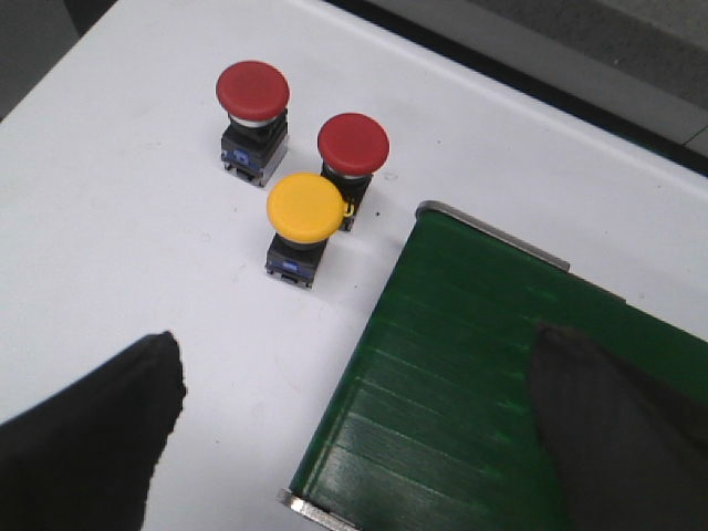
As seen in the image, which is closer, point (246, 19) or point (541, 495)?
point (541, 495)

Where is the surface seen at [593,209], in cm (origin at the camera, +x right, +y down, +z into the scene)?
(16.5, -2.2, 37.8)

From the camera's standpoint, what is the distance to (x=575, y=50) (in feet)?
1.189

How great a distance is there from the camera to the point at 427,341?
0.256m

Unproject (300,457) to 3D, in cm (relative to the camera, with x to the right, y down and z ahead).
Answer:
(-2.9, 11.5, 29.0)

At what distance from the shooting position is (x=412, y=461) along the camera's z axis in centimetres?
23.3

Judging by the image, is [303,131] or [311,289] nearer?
[311,289]

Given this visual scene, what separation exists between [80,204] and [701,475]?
1.106 feet

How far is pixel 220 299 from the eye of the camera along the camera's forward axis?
31.7 centimetres

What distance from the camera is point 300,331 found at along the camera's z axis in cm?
31.6

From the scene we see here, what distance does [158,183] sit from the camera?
340mm

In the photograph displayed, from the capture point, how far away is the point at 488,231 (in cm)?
27.8

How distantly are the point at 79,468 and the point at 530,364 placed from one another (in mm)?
84

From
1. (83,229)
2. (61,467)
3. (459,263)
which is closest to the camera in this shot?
(61,467)

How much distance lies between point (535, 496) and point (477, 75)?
11.51 inches

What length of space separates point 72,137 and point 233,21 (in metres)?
0.141

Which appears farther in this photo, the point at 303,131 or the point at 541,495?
the point at 303,131

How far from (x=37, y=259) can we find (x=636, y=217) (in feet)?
1.261

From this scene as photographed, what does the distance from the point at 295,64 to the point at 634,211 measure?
0.261 m

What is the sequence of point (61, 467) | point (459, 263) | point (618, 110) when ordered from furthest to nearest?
point (618, 110) > point (459, 263) > point (61, 467)

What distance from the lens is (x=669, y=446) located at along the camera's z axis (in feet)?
0.233

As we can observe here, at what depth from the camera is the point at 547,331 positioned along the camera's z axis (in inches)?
4.34

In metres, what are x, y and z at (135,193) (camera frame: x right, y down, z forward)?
(-0.135, -0.029, 0.335)
